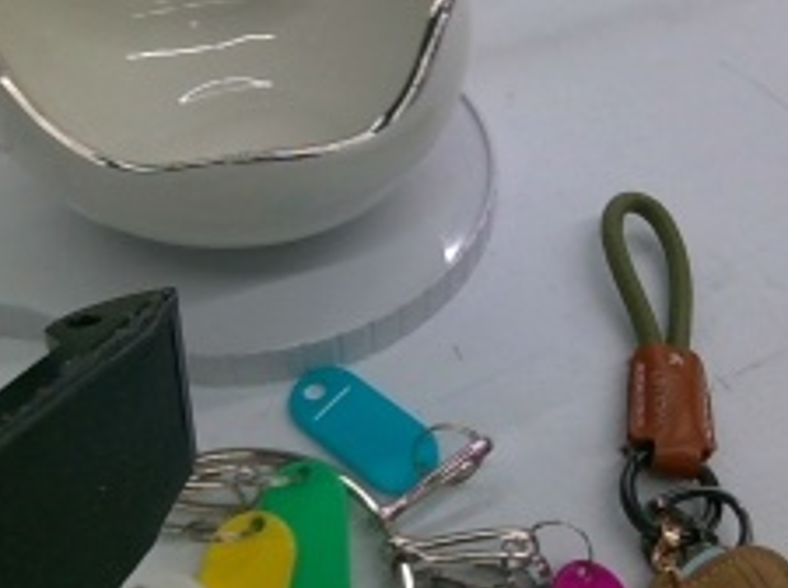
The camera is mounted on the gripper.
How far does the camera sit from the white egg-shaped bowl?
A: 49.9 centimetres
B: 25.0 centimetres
B

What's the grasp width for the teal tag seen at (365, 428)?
2.0 centimetres

